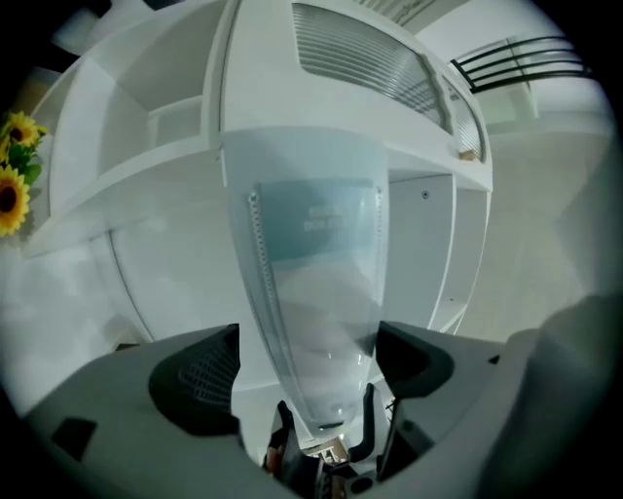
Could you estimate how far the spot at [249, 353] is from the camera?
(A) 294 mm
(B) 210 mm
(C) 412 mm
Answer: (C)
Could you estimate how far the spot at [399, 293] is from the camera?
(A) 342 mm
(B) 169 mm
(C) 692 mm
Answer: (A)
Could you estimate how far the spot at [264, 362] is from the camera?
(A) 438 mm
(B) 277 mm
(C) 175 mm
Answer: (A)
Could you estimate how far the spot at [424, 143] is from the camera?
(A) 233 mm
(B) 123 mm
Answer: (B)
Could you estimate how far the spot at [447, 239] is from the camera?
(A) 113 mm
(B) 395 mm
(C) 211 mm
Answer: (C)
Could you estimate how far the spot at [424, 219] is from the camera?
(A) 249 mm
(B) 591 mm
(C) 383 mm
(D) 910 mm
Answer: (A)
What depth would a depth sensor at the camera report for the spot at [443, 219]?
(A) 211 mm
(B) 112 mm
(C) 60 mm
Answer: (A)
